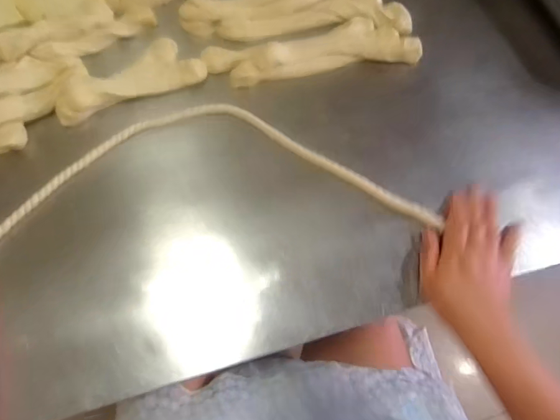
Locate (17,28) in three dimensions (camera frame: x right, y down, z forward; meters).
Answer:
(-0.325, -0.224, 0.485)

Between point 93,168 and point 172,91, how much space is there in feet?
0.451

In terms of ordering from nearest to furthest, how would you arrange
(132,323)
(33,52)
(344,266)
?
(132,323) → (344,266) → (33,52)

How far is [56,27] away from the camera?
1.661 ft

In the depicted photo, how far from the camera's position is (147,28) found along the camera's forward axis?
552mm

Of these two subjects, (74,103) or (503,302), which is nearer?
(503,302)

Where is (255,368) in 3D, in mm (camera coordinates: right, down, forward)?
(-35, 221, 559)

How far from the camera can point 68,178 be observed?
0.456 meters

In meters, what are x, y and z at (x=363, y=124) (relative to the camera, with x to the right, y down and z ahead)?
(0.100, -0.104, 0.520)

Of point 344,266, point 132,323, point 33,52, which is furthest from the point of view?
point 33,52

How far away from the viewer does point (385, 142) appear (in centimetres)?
51.7

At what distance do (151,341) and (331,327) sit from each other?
0.629 ft

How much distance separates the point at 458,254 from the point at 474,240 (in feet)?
0.084

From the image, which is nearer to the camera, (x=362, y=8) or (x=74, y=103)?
(x=74, y=103)

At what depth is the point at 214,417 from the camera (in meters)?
0.499

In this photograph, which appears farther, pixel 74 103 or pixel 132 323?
pixel 74 103

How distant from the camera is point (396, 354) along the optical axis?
2.161ft

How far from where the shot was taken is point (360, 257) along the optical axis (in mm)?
460

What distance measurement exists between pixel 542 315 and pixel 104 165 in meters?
1.435

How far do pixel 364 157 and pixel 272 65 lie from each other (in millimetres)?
162

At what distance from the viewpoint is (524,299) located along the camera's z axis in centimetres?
139.5

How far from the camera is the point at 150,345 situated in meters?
0.414

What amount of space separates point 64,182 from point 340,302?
13.44 inches
